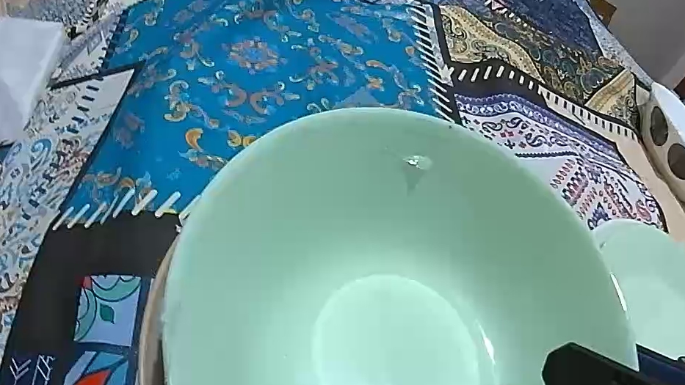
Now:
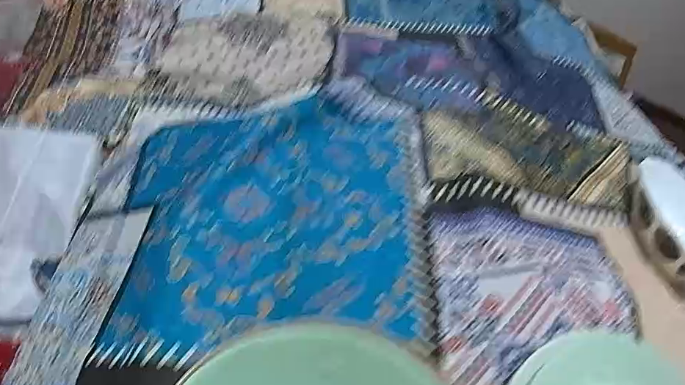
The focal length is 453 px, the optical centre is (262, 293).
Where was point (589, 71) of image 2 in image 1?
[583, 7]
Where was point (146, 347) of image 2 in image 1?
[136, 196]
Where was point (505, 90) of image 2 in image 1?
[509, 4]
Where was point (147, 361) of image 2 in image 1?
[139, 210]
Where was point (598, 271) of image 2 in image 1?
[624, 173]
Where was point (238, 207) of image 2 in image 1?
[243, 59]
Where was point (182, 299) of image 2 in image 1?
[183, 141]
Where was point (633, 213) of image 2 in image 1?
[643, 131]
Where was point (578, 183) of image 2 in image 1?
[592, 93]
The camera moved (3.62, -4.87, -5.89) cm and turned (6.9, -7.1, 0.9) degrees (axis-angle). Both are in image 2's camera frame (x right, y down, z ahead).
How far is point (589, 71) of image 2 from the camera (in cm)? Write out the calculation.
Same point in image 1: (583, 7)
Lens distortion: too large to triangulate
Estimated depth ~ 50.4 cm
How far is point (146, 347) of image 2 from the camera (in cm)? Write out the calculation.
Same point in image 1: (136, 196)
Lens distortion: small
Corrected for the turn = (136, 196) rotated by (-6.9, 7.1, -0.9) degrees = (195, 255)
Parallax in y = 255 - 347 = -92 px
Pixels from centre = 255 - 293 = -38 px
Depth = (focal length * move down - pixels from centre * move ahead) / parallax = (453 * (-4.87) - (-38) * (-5.89)) / (-92) = (-2206.11 - 223.82) / (-92) = -2429.93 / (-92) = 26.4 cm
